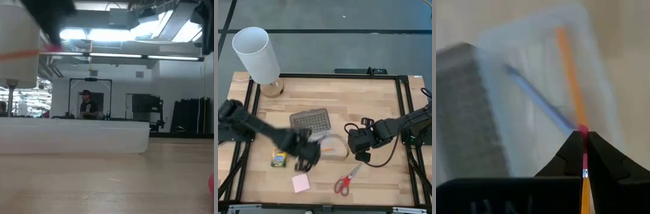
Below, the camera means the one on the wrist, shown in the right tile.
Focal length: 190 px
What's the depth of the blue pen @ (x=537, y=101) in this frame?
0.260 m.
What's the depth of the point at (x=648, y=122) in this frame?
0.222 m.
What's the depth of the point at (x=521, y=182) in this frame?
0.036 m.
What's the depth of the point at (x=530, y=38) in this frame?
0.261 m.
